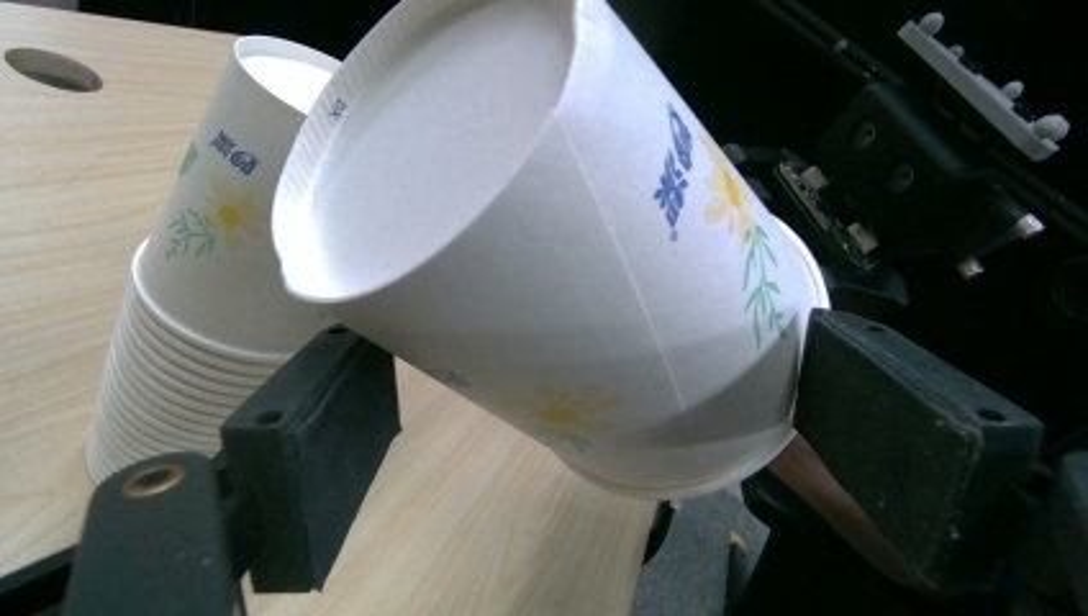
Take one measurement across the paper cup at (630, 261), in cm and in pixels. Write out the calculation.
Physical size ≈ 9.3 cm
Endpoints: (337, 78), (799, 366)
Size in pixels = √((799 - 337)² + (366 - 78)²) = 544 px
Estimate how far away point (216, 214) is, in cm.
15.4
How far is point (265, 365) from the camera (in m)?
0.181
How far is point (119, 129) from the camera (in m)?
0.373
